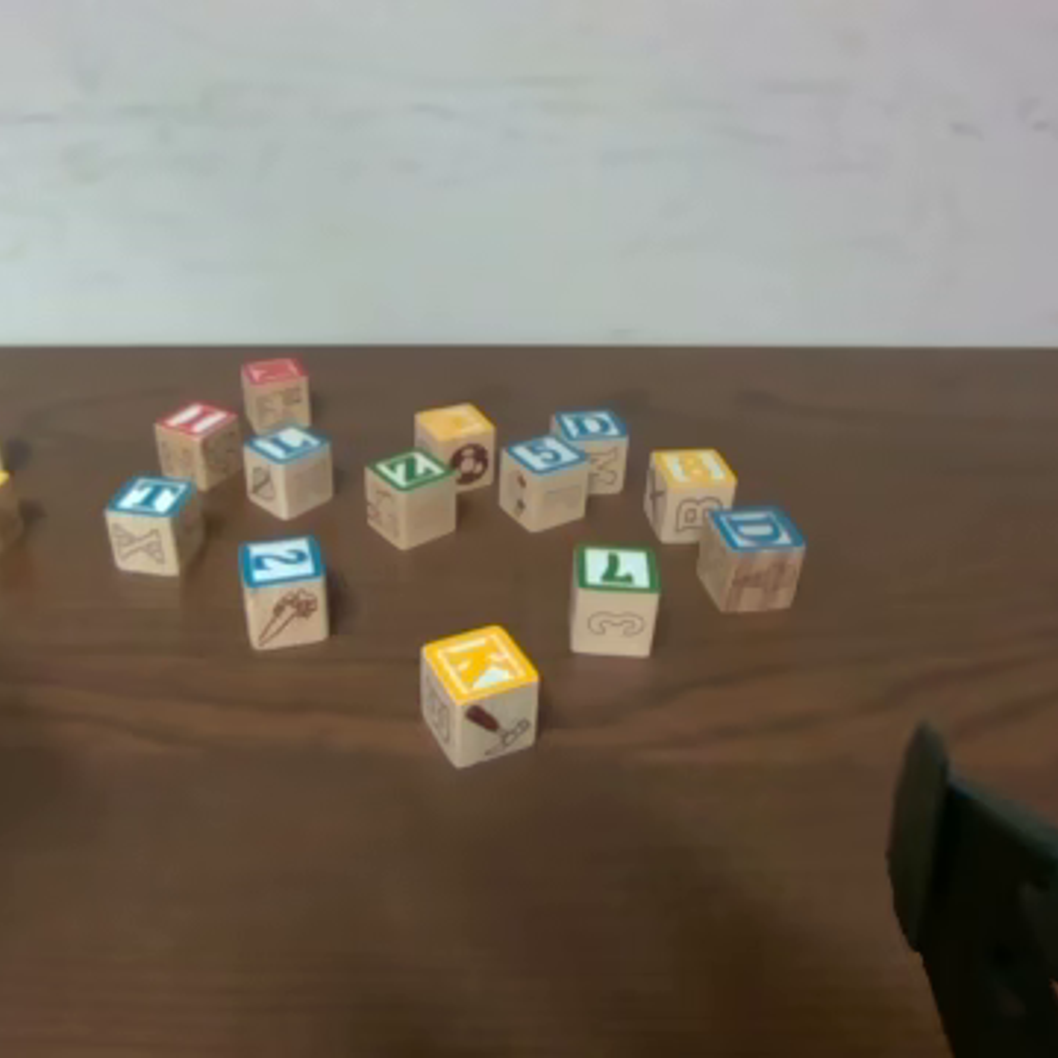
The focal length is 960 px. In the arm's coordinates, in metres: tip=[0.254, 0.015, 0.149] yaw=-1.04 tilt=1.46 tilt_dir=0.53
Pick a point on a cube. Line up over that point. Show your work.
Cube: pixel (477, 671)
Spot straight below the gripper: below the picture
Error right in the picture ≈ 0.018 m
Error up in the picture ≈ 0.179 m
Picture right, in the arm's axes = (cos(yaw), sin(yaw)) = (cos(-1.04), sin(-1.04)) = (0.506, -0.862)
Picture up, in the arm's axes = (-sin(yaw), cos(yaw)) = (0.862, 0.506)
Move = error right * picture right + error up * picture up = 0.018 * (0.506, -0.862) + 0.179 * (0.862, 0.506) = (0.163, 0.075) m
Goal = tip + move = (0.254, 0.015) + (0.163, 0.075) = (0.417, 0.090) m
Length of the move = sqrt(0.163^2 + 0.075^2) = 0.179 m
Lined up already (within 0.02 m)? 0.179 >= 0.02, so no
